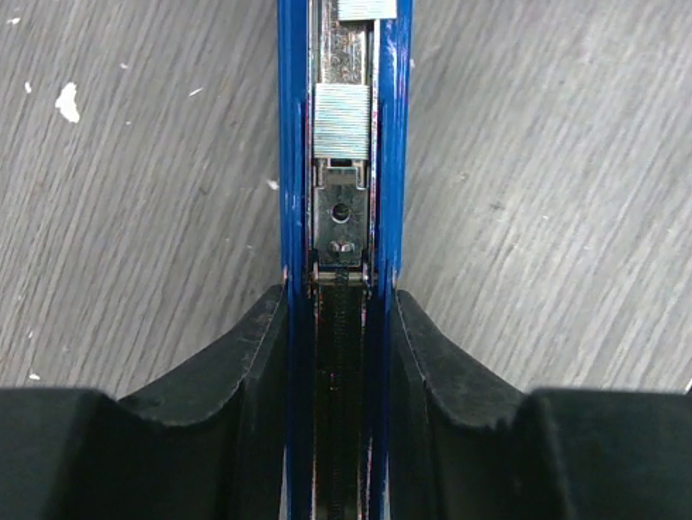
Find the distance between the point at (293, 489) and the point at (548, 178). (Unit: m) Digits only.

0.104

Which would the camera see as farther away: the point at (40, 255) or the point at (376, 85)?

point at (40, 255)

What is the distance between the camera and the point at (293, 489)? (Unit: m) Digits only.

0.085

Please report the distance between the lens and the point at (548, 178). (Unit: m) Digits only.

0.147

distance camera the point at (410, 185)
(Unit: m) Digits only.

0.150

Which is closest to the camera between the point at (538, 403) and the point at (603, 57)?

point at (538, 403)

Distance, the point at (376, 85) to the point at (538, 403)? (Unit: m) Digits only.

0.098

